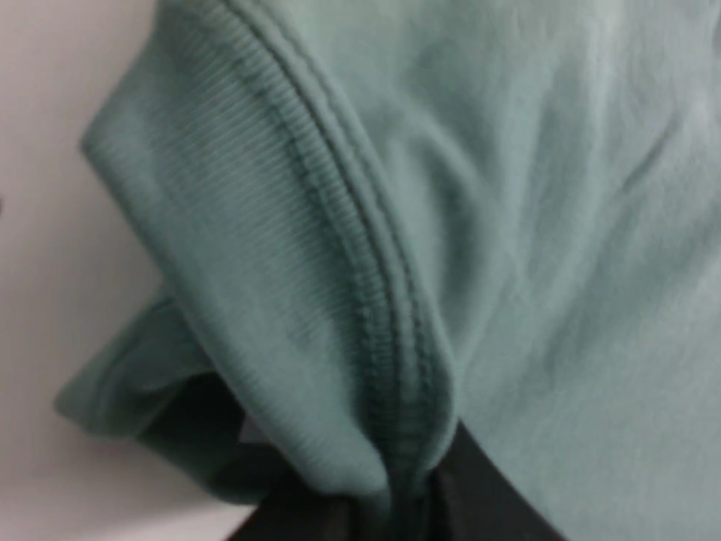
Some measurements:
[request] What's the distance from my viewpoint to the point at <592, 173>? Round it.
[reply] 0.18 m
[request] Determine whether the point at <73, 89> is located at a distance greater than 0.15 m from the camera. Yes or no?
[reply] no
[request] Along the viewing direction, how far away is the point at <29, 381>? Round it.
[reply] 0.10 m
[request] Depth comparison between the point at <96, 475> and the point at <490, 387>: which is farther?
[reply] the point at <490, 387>
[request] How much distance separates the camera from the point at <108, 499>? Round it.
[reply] 0.11 m
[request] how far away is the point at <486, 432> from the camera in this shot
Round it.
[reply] 0.16 m
